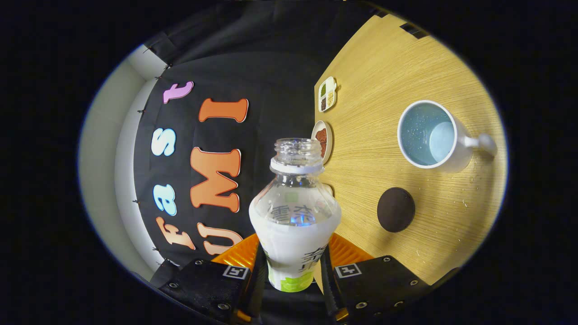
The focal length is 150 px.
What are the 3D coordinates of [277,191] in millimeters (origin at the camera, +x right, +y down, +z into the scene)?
(-9, 16, 90)

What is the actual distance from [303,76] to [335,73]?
30.1 cm

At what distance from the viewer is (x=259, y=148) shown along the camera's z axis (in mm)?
732

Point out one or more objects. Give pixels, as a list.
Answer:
- desk [384,67]

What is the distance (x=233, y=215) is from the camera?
72.0 centimetres

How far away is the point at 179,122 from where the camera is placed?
67.6 centimetres

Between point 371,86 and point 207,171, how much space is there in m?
0.820

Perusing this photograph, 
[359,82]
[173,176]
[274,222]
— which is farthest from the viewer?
[173,176]

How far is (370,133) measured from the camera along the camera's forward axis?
1.115 feet

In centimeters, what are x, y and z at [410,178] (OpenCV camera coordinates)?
(22.2, 2.2, 21.3)

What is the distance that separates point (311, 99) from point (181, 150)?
83.3cm

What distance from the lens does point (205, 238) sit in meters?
0.707

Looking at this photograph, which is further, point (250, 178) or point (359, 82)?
point (250, 178)

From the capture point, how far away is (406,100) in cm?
20.3

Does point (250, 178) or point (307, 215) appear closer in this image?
point (307, 215)

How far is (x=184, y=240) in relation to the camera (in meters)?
0.691

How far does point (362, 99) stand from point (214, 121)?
2.397ft

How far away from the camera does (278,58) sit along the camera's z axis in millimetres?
729
